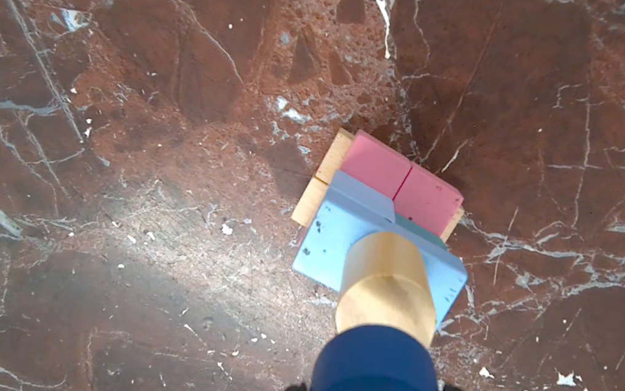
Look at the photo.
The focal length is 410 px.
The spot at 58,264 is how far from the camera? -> Approx. 25.9 centimeters
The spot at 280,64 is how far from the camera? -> Approx. 21.1 centimeters
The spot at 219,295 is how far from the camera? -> Approx. 25.3 centimeters
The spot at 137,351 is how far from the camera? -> Approx. 27.0 centimeters
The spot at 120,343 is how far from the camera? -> Approx. 27.0 centimeters
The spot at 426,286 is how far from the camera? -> Approx. 12.6 centimeters
